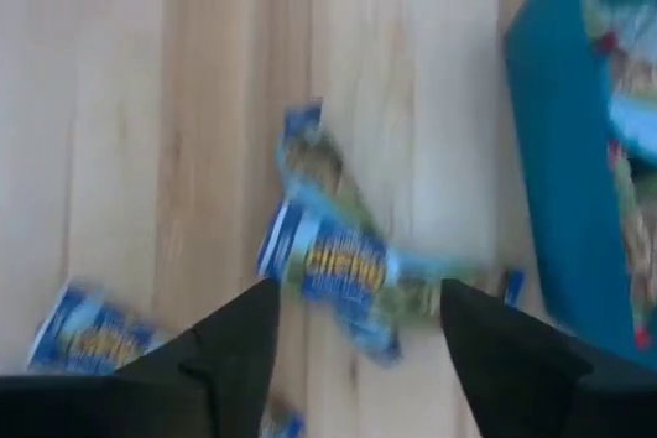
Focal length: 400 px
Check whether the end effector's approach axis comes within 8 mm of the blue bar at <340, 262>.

Nope.

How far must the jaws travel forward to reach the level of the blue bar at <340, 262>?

Something like 58 mm.

